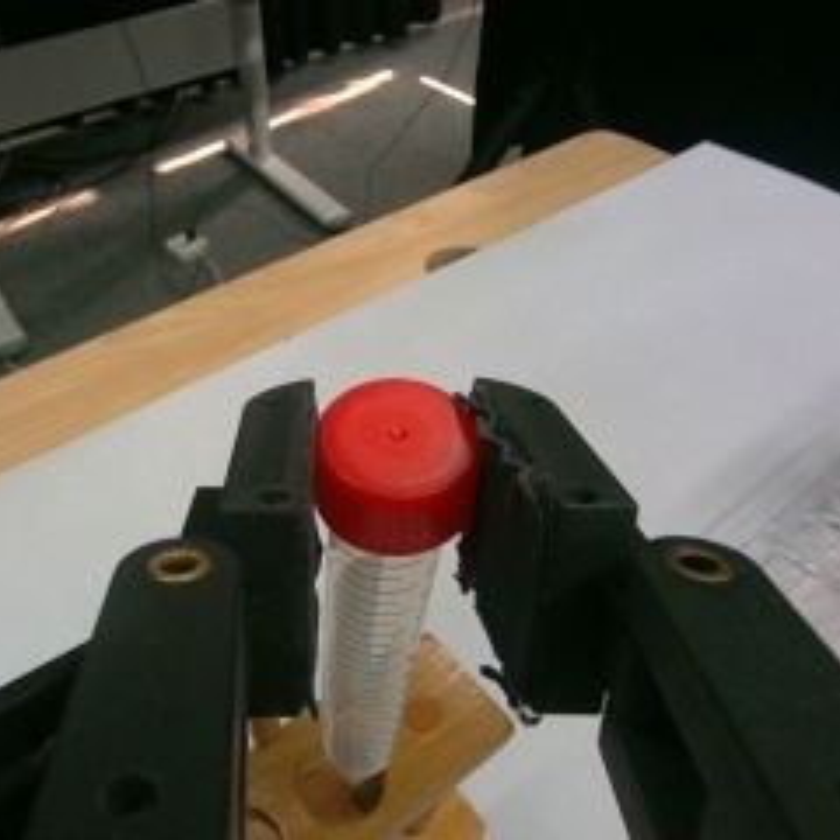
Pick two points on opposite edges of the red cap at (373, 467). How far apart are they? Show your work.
True span ≈ 1.8 cm
Edge pixels: (316, 467), (477, 467)
Span in pixels = 477 - 316 = 161 px
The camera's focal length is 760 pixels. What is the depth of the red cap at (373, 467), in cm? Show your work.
Depth = focal length * true span / span in pixels = 760 * 1.8 / 161 = 8.5 cm
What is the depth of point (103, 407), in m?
0.440
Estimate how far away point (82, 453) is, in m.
0.387
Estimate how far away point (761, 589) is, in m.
0.069
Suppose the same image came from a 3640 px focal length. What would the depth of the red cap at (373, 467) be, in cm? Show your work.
Depth = focal length * true span / span in pixels = 3640 * 1.8 / 161 = 40.7 cm
